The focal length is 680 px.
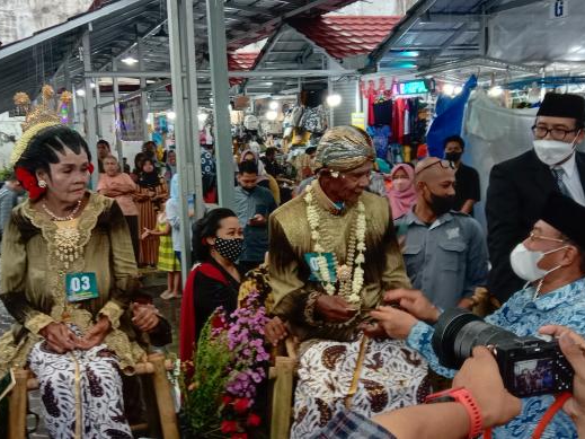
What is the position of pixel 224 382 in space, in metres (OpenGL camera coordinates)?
(-0.35, -0.84, -3.50)

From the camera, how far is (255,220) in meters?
6.19

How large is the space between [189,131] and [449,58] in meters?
8.00

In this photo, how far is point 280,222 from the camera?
130 inches

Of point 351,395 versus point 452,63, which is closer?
point 351,395

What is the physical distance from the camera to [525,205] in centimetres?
376

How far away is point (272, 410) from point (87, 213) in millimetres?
1348

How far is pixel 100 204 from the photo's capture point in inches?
136

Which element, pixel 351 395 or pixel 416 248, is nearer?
pixel 351 395

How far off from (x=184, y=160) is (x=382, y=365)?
243cm

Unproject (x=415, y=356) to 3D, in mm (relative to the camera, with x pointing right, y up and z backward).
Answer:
(560, -624, -3134)

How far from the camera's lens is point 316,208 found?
334cm

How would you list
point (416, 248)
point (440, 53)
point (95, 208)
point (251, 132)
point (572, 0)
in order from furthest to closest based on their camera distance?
point (251, 132)
point (440, 53)
point (572, 0)
point (416, 248)
point (95, 208)

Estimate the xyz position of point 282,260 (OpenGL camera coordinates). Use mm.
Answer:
(-51, -198, -3301)

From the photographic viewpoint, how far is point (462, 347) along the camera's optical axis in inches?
65.8

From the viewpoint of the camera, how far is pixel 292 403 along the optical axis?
323 centimetres

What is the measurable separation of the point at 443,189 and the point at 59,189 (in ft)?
7.18

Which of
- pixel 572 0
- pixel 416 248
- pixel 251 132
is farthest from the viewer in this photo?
pixel 251 132

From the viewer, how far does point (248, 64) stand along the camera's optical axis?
1835cm

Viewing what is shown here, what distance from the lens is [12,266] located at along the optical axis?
3.30m

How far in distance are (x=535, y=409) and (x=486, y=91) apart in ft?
19.7

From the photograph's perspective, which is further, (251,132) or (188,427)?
(251,132)

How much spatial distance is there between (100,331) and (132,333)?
0.24 m
